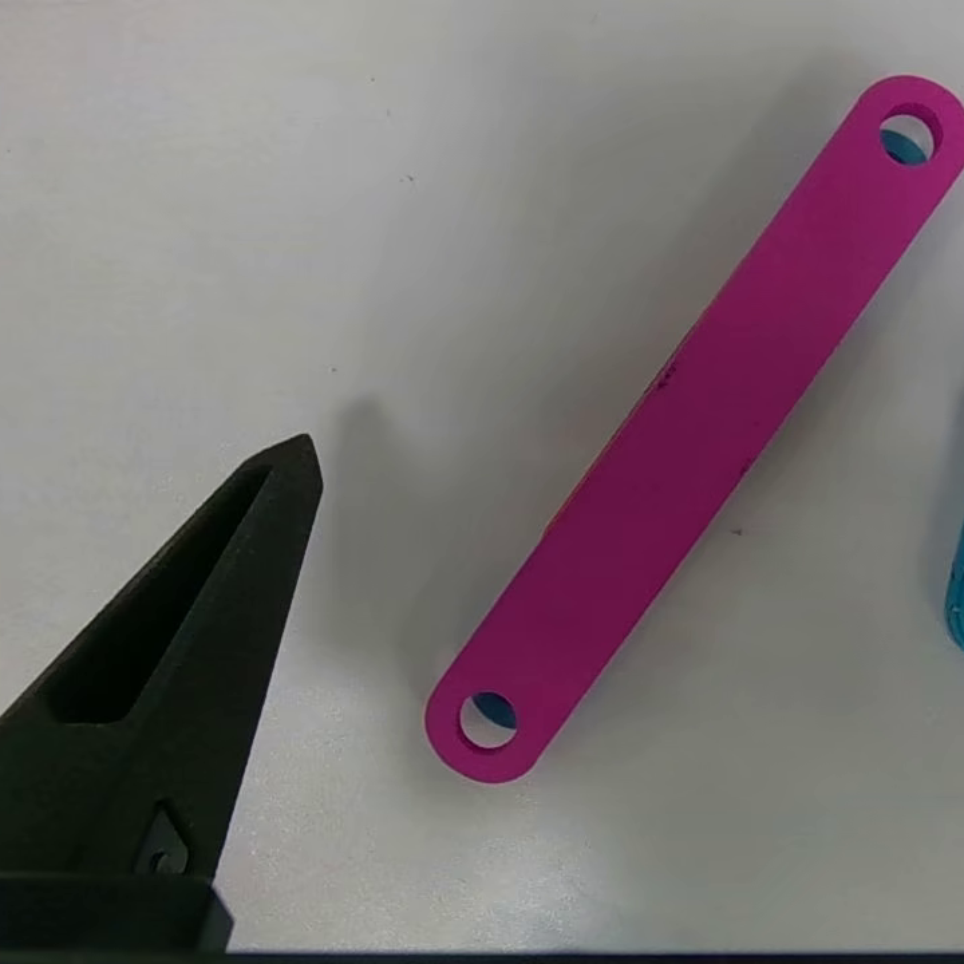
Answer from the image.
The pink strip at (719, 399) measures 0.8 inches across.
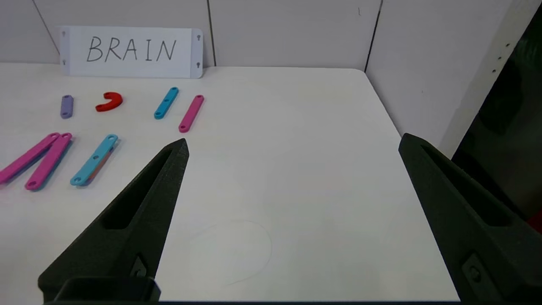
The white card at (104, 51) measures 4.6 inches across.
